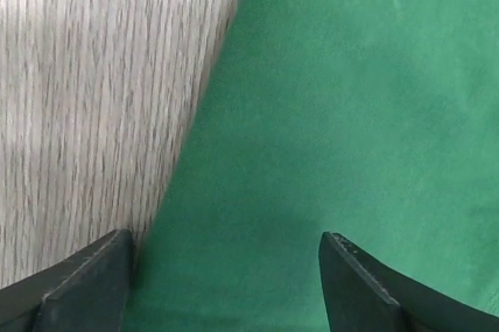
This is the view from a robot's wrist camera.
gap fingertips the green cloth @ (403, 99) (centimetres) ... 8.9
